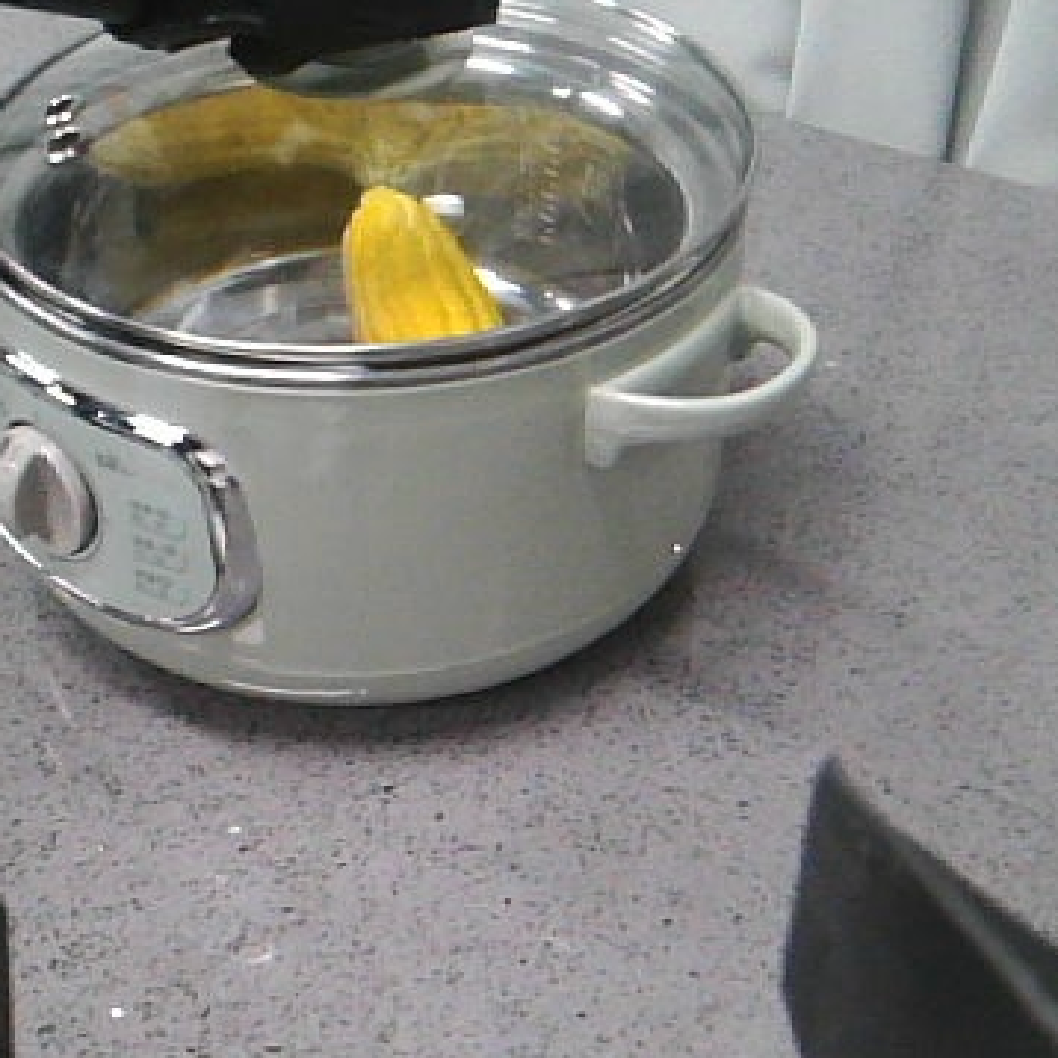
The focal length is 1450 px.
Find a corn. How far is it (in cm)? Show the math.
Location: (412, 285)
Edge pixels: (343, 271), (466, 254)
Size in the image = sqrt((466 - 343)^2 + (271 - 254)^2) = 124 px
Actual size ≈ 4.2 cm
Depth = focal length * actual size / size in the image = 1450 * 4.2 / 124 = 49.1 cm
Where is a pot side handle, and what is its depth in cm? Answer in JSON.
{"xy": [622, 418], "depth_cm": 37.4}
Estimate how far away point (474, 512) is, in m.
0.385
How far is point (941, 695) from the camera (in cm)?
45.6
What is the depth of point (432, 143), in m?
0.538
